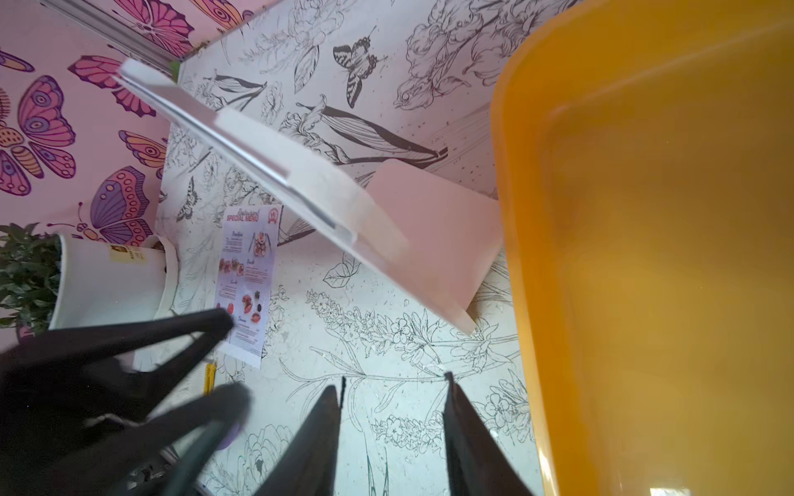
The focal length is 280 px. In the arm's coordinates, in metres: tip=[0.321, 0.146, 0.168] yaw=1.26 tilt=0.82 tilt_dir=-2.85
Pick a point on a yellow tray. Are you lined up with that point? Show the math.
Yellow tray: at (643, 106)
Going straight down, the gripper lands at: (491, 343)
Offset right in the image ≈ 0.113 m
Offset up in the image ≈ 0.157 m
Image right, in the arm's axes = (cos(yaw), sin(yaw)) = (cos(1.26), sin(1.26)) = (0.306, 0.952)
Image up, in the arm's axes = (-sin(yaw), cos(yaw)) = (-0.952, 0.306)
Move = offset right × image right + offset up × image up = 0.113 × (0.306, 0.952) + 0.157 × (-0.952, 0.306) = (-0.115, 0.156) m
Target = tip + move = (0.321, 0.146) + (-0.115, 0.156) = (0.206, 0.302) m
Distance to move = √((-0.115)² + 0.156²) = 0.194 m
Lined up (within 0.02 m)? 0.194 ≥ 0.02, so no
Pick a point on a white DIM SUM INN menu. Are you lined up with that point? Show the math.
White DIM SUM INN menu: at (246, 262)
Going straight down, the gripper lands at: (491, 343)
Offset right in the image ≈ -0.344 m
Offset up in the image ≈ 0.080 m
Image right, in the arm's axes = (cos(yaw), sin(yaw)) = (cos(1.26), sin(1.26)) = (0.306, 0.952)
Image up, in the arm's axes = (-sin(yaw), cos(yaw)) = (-0.952, 0.306)
Move = offset right × image right + offset up × image up = -0.344 × (0.306, 0.952) + 0.080 × (-0.952, 0.306) = (-0.181, -0.303) m
Target = tip + move = (0.321, 0.146) + (-0.181, -0.303) = (0.140, -0.157) m
Distance to move = √((-0.181)² + (-0.303)²) = 0.353 m
Lined up (within 0.02 m)? 0.353 ≥ 0.02, so no
